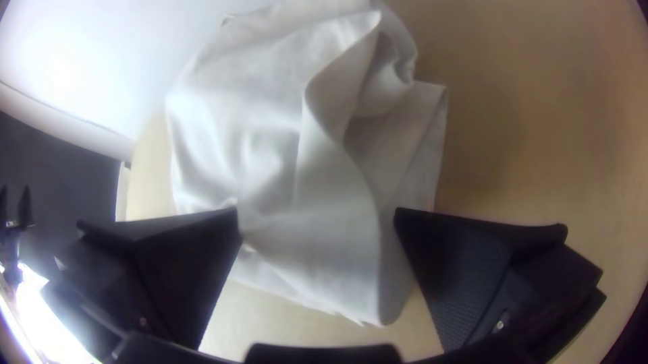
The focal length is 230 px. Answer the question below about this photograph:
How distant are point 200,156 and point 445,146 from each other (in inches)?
6.19

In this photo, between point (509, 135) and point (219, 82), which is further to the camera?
point (219, 82)

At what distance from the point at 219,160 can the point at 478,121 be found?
0.524ft

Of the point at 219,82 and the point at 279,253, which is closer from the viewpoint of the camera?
the point at 279,253

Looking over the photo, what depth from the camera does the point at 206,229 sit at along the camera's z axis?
0.232ft

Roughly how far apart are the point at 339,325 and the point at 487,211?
4.63 inches

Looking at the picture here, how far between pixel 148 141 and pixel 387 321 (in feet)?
2.099

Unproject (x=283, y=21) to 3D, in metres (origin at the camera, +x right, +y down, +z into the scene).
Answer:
(-0.027, -0.086, 0.130)

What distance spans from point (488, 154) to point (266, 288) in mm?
152

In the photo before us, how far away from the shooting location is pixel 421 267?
8.0cm

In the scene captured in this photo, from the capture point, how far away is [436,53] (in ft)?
0.456

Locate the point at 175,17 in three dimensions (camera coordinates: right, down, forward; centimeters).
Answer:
(-30.4, -27.9, 33.6)

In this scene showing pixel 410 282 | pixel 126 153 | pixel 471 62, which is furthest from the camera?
pixel 126 153

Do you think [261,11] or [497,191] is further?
[261,11]

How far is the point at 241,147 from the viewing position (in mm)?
125

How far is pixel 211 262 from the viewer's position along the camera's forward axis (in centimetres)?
7.2

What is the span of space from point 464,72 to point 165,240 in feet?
0.569

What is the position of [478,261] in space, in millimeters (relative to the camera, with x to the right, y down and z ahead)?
(44, 30, 50)

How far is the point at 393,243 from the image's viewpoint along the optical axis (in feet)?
0.329

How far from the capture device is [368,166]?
113 millimetres

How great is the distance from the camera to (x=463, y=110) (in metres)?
0.121

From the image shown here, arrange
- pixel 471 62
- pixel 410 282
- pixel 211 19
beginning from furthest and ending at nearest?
1. pixel 211 19
2. pixel 471 62
3. pixel 410 282

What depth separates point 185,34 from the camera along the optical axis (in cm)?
38.6
